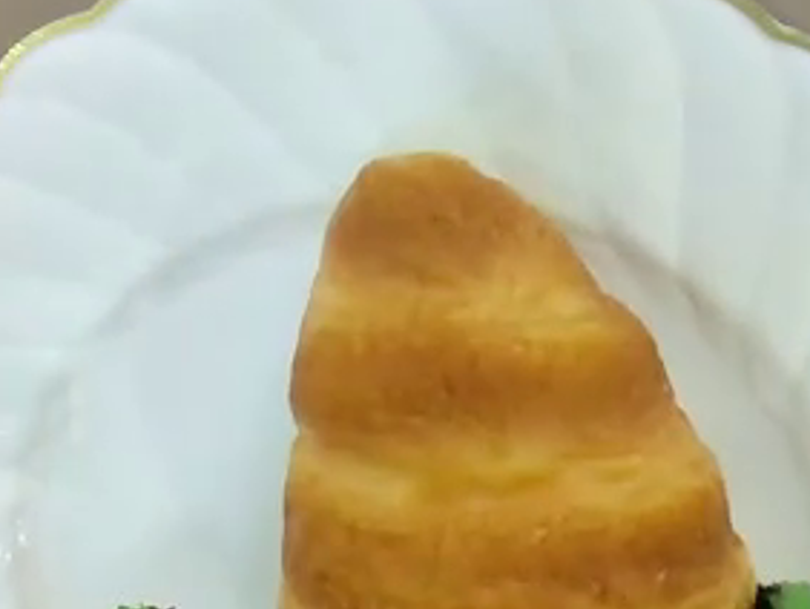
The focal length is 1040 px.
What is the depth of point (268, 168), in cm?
14.8
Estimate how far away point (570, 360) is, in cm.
12.4
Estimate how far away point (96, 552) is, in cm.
17.3
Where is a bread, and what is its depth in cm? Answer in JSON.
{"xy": [515, 604], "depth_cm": 12.2}
